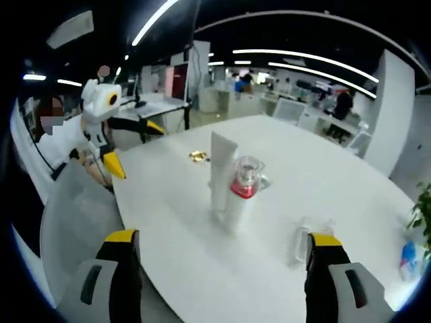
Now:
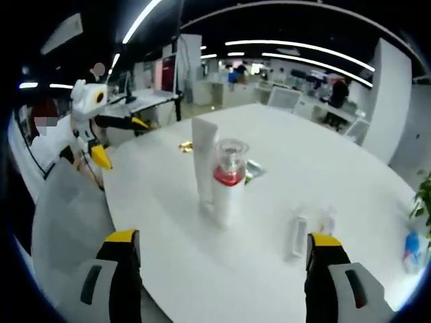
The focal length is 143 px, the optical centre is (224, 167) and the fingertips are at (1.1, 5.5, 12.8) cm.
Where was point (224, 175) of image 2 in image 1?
[240, 188]
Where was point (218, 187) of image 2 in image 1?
[233, 198]
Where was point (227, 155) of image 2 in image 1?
[245, 171]
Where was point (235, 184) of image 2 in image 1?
[250, 196]
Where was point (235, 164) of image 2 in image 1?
[251, 179]
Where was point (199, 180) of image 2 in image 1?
[214, 191]
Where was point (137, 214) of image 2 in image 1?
[147, 218]
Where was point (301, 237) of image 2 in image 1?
[304, 244]
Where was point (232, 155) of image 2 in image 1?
[249, 172]
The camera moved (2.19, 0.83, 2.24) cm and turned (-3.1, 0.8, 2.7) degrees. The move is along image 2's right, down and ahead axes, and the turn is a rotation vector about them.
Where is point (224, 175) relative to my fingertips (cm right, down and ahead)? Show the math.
Match in image 1: (240, 188)
Lens distortion: small
With the camera's turn undone = (240, 188) rotated by (3.1, -0.8, -2.7) degrees = (239, 179)
Parallax in x = 239 - 224 = 15 px
Pixels from centre = 239 - 224 = 15 px
Depth = (focal length × move right - pixels from centre × move ahead) / parallax = (143 × 2.19 - 15 × 2.24) / 15 = (313.17 - 33.6) / 15 = 279.57 / 15 = 18.6 cm
Right of the camera = (x - centre x) × depth / focal length = (224 - 224) × 18.6 / 143 = 0.0 cm
Down from the camera = (y - centre y) × depth / focal length = (175 - 167) × 18.6 / 143 = 1.0 cm
Offset = (right, down, depth) - fingertips = (0.0, 1.0, 18.6) - (1.1, 5.5, 12.8) = (-1.1, -4.5, 5.8) cm
Would the fingertips close on that exact spot? no
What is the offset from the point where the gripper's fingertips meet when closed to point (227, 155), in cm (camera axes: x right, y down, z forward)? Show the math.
Match in image 1: (245, 171)
Lens distortion: small
With the camera's turn undone = (245, 171) rotated by (3.1, -0.8, -2.7) degrees = (243, 162)
Parallax in x = 243 - 227 = 16 px
Pixels from centre = 243 - 224 = 19 px
Depth = (focal length × move right - pixels from centre × move ahead) / parallax = (143 × 2.19 - 19 × 2.24) / 16 = (313.17 - 42.56) / 16 = 270.61 / 16 = 16.9 cm
Right of the camera ≈ 0.5 cm
Down from the camera ≈ -1.5 cm
Offset = (right, down, depth) - fingertips = (0.5, -1.5, 16.9) - (1.1, 5.5, 12.8) = (-0.6, -7.0, 4.1) cm
Would the fingertips close on that exact spot? no
